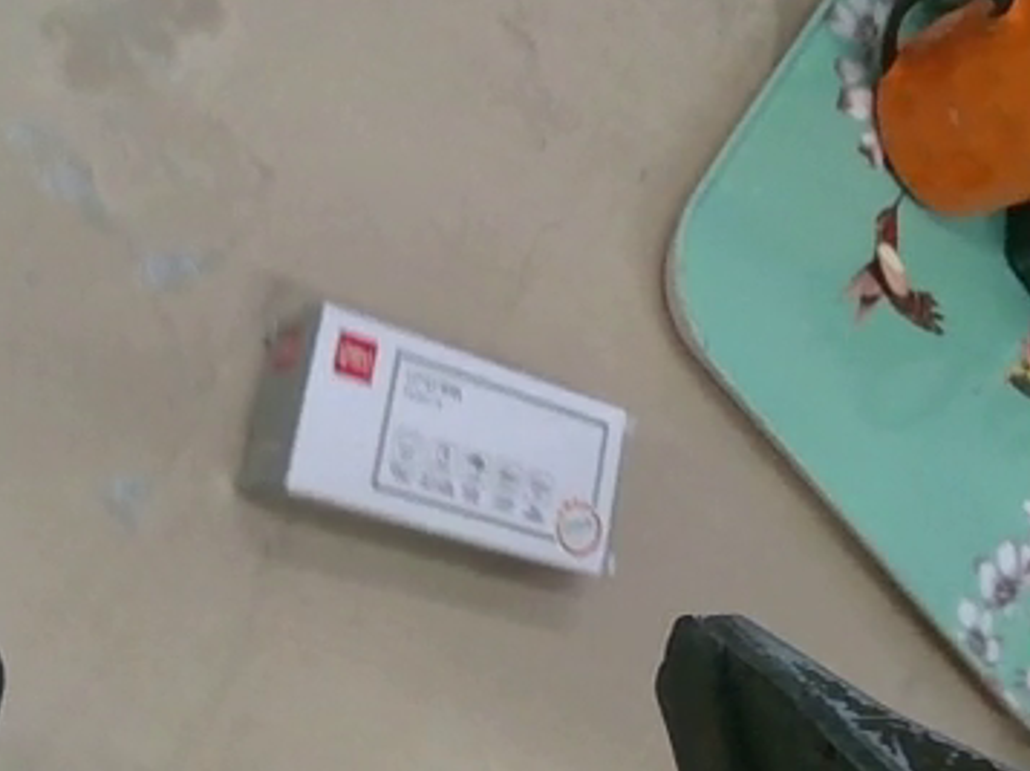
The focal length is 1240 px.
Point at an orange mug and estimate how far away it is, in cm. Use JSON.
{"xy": [1028, 105], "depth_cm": 46.2}
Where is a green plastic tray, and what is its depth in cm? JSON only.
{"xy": [1011, 495], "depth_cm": 54.6}
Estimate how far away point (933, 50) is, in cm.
49.8
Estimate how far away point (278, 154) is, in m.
0.387
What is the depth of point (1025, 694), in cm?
53.5
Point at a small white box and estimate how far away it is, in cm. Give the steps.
Position in the image: (408, 431)
Endpoints: (262, 390), (615, 478)
Span in pixels = √((615 - 262)² + (478 - 390)²) = 364 px
Physical span ≈ 11.4 cm
Depth = focal length · physical span / span in pixels = 1240 · 11.4 / 364 = 38.8 cm
